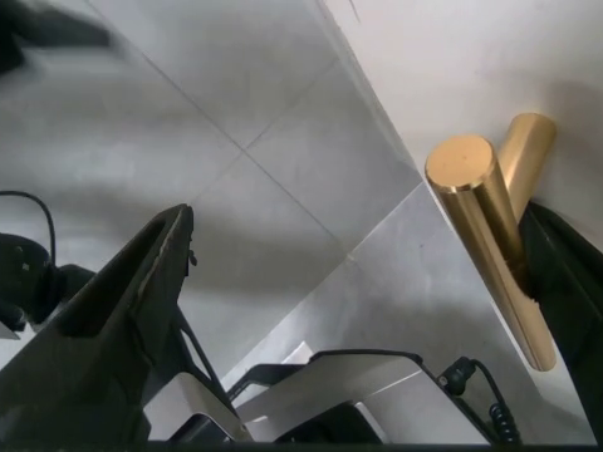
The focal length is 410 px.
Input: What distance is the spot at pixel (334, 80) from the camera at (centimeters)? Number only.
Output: 64
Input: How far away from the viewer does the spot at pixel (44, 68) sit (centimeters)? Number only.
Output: 48
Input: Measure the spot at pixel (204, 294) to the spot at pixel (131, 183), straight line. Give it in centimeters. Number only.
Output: 27
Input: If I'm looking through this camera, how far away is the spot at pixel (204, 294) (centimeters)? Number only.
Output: 78
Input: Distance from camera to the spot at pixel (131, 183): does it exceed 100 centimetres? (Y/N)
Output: N
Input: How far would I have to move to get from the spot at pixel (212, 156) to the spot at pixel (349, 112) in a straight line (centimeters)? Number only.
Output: 24
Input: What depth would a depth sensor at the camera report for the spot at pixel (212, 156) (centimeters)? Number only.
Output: 62
